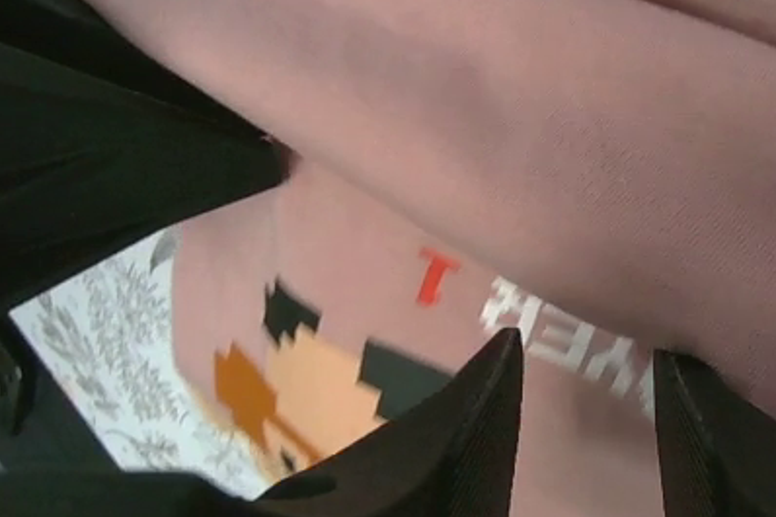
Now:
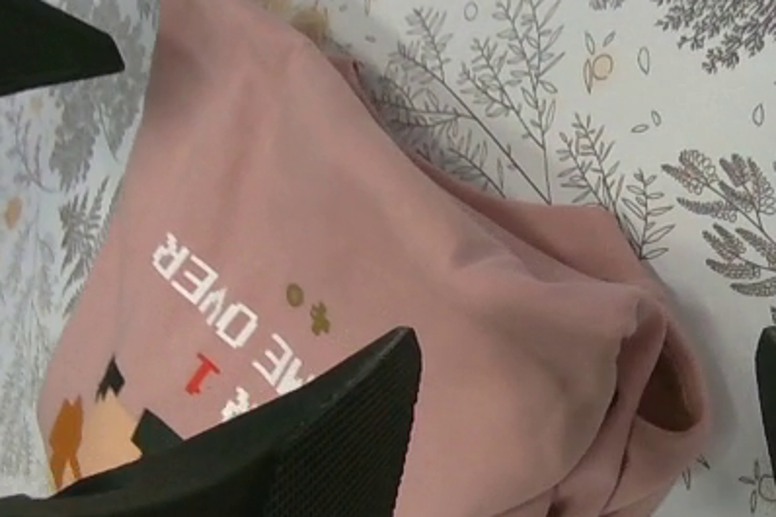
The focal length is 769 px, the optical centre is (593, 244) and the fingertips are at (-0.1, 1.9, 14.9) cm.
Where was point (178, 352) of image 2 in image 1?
[384, 253]
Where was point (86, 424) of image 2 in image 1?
[274, 375]
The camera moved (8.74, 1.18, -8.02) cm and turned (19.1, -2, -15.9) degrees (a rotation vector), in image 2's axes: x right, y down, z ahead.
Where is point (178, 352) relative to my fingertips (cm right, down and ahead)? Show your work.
Same point in image 1: (384, 253)
Lens distortion: small
With the camera's turn undone = (384, 253) rotated by (-19.1, 2, 15.9) degrees = (372, 457)
Shift in x = 372 - 178 = 194 px
Pixels from centre = 372 - 593 = -221 px
Depth = (focal length · move right - pixels from centre · move ahead) / shift = (769 · 8.74 - (-221) · (-8.02)) / 194 = (6721.06 - 1772.42) / 194 = 4948.64 / 194 = 25.5 cm
Right of the camera = (x - centre x) · depth / focal length = (178 - 593) · 25.5 / 769 = -13.8 cm
Down from the camera = (y - centre y) · depth / focal length = (352 - 244) · 25.5 / 769 = 3.6 cm
Offset = (right, down, depth) - fingertips = (-13.8, 3.6, 25.5) - (-0.1, 1.9, 14.9) = (-13.7, 1.7, 10.6) cm
Would the fingertips close on that exact spot? no
